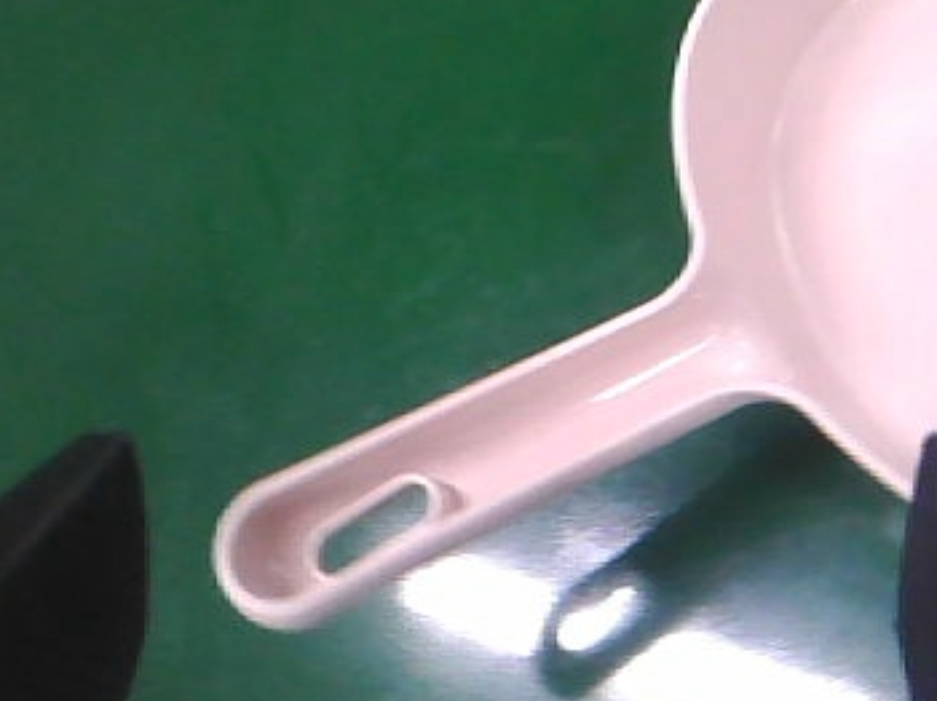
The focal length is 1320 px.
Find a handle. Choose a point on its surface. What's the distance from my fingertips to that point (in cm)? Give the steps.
Where the fingertips would meet: at (539, 517), depth ~ 12.0 cm
Handle: at (582, 408), depth ~ 29.3 cm
Forward = object depth - fingertip depth = 29.3 - 12.0 = 17.3 cm
Right of the fingertips ~ 1.0 cm
Down from the fingertips ~ 1.9 cm
Distance = sqrt(forward**2 + right**2 + down**2) = sqrt(17.3**2 + 1.0**2 + 1.9**2) = 17.4 cm
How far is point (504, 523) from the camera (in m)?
0.282
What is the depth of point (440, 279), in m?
0.402
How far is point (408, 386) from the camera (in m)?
0.390
